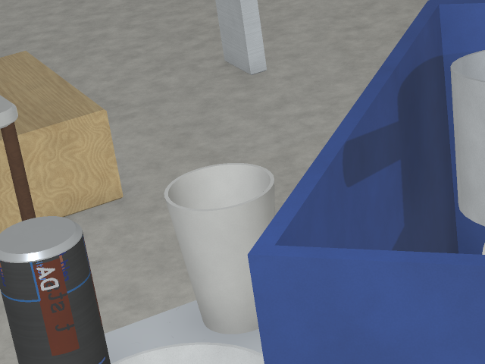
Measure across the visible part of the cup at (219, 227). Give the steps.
Physical span ≈ 13.1 cm
Endpoints: (219, 164), (219, 332)
Span in the image = 332 - 164 = 168 px
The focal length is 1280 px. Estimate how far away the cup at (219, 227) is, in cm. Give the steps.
Distance = focal length × physical span / span in the image = 1280 × 13.1 / 168 = 99.8 cm
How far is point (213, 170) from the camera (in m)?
1.005
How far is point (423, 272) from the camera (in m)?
0.596
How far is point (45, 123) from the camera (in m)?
2.975
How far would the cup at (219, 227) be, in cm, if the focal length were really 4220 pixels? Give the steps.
Distance = focal length × physical span / span in the image = 4220 × 13.1 / 168 = 329.1 cm
